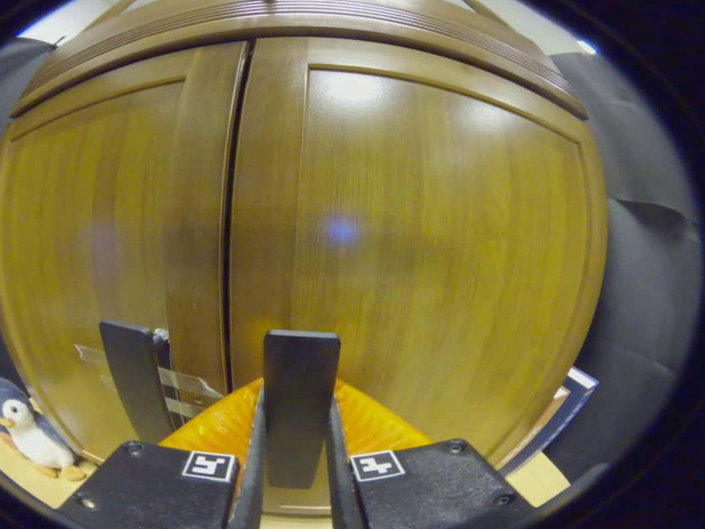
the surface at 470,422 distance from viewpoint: 7.0 inches
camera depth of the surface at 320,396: 4.3 inches
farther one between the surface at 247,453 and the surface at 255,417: the surface at 255,417
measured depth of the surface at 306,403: 4.2 inches
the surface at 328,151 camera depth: 4.9 inches
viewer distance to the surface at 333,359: 4.3 inches
